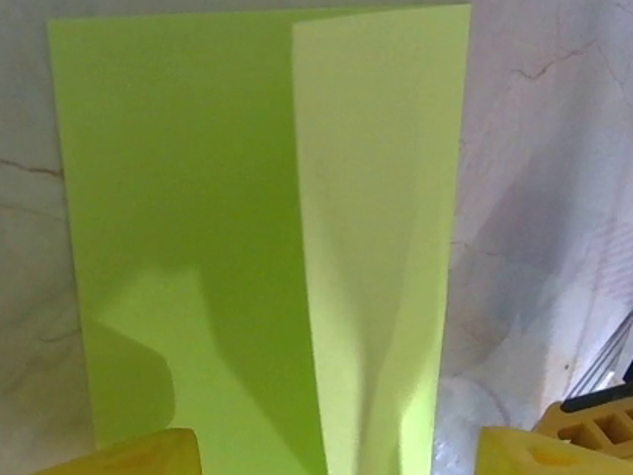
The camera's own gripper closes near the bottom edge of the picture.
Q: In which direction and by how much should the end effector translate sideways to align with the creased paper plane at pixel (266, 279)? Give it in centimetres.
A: 1.1 cm left
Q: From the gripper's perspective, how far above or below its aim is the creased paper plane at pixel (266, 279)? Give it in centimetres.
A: 2.4 cm up
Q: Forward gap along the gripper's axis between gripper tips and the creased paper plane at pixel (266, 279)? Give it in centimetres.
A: 1.5 cm
